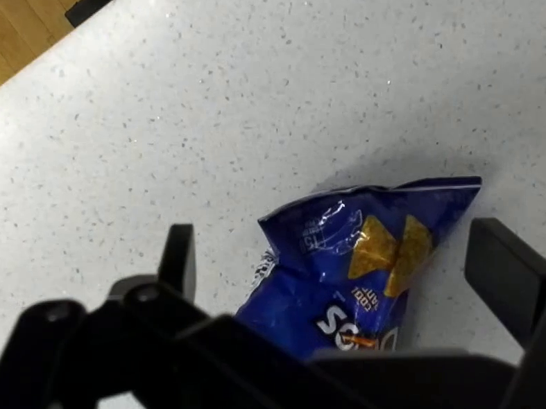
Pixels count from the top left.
line length the point at <483, 350> to the packet seen at <336, 265> ... 153 mm
lens-to-point at <483, 350> distance ... 351 mm
closer: the point at <512, 133> or the packet seen at <336, 265> ... The packet seen at <336, 265>
the point at <399, 125> distance to camera ... 313 mm
depth at the point at <423, 176> ... 321 mm
